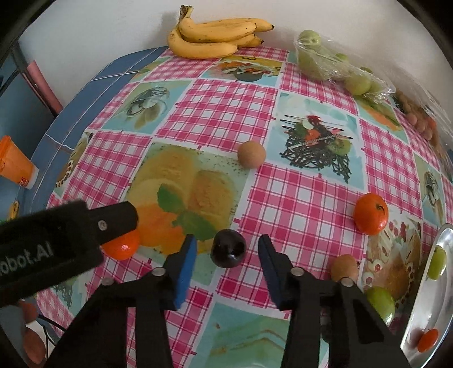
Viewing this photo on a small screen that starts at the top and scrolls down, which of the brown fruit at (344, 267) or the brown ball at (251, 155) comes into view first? the brown ball
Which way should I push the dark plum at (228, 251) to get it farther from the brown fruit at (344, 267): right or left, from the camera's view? left
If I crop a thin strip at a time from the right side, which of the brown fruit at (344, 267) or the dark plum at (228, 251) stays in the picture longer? the dark plum
